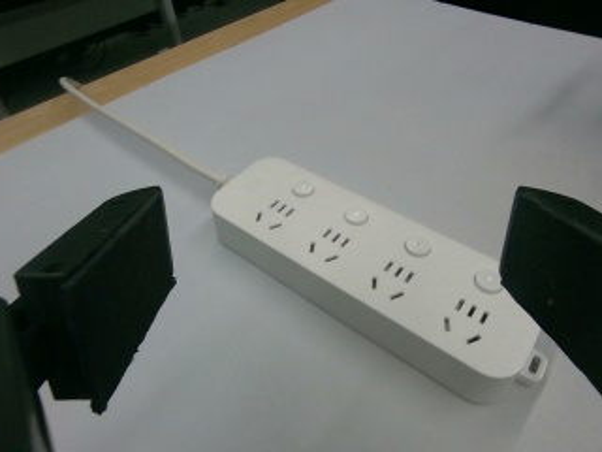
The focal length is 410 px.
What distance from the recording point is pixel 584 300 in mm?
75

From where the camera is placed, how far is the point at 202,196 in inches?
12.49

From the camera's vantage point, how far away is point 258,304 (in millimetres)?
250

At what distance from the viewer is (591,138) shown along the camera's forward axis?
1.127 feet

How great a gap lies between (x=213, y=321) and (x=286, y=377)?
5.7 cm

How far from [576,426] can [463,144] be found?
0.228m

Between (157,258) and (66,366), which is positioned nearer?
(66,366)

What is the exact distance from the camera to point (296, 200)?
0.872 ft

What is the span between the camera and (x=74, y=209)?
315 millimetres

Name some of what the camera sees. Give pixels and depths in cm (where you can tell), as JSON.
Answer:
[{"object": "cord", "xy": [142, 132]}, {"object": "power strip", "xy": [379, 274], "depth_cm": 22.3}]

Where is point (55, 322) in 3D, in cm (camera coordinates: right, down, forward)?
(-4.0, 1.6, 6.6)

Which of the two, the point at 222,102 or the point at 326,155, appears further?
the point at 222,102

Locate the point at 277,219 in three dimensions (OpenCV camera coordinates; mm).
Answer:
(-14, -4, 254)

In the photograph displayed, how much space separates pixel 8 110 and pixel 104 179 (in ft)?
5.326

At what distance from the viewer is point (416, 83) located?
419 millimetres

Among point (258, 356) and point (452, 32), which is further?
point (452, 32)

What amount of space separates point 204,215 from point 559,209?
0.833 feet

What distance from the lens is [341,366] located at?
220 millimetres
